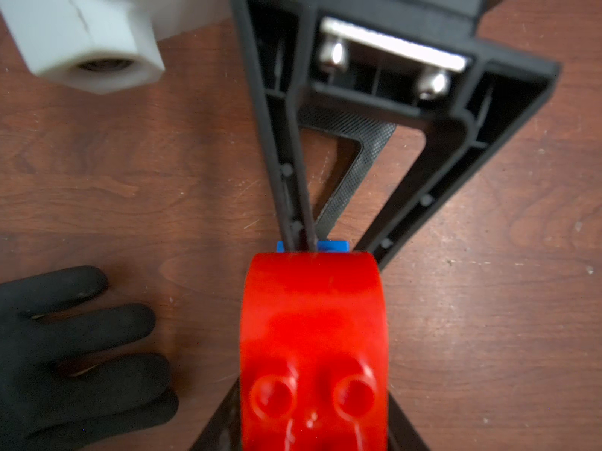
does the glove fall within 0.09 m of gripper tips no
